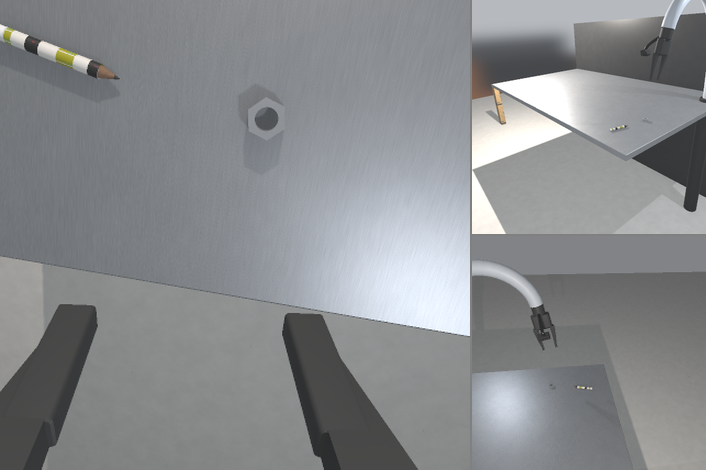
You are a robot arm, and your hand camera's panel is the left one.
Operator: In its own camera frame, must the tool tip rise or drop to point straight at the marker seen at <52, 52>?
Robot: up
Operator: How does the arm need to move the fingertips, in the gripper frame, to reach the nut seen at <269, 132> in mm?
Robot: right by 52 / up by 7 / forward by 206
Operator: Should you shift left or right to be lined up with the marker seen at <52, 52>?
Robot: left
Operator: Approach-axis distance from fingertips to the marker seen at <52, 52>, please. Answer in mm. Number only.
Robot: 240
